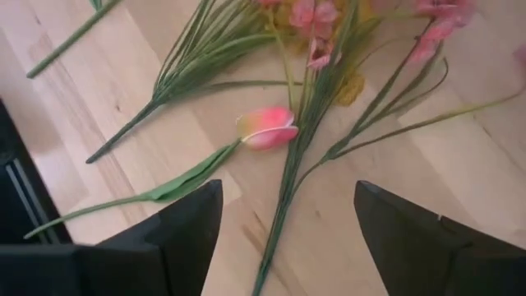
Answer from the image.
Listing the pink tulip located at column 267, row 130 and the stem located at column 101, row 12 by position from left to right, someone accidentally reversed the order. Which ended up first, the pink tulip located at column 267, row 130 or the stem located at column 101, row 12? the pink tulip
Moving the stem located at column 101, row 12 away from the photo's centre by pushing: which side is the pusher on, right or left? right
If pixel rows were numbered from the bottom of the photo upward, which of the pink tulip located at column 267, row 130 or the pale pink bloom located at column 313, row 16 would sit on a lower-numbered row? the pink tulip
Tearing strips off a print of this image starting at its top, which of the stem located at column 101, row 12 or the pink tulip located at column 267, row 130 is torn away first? the stem
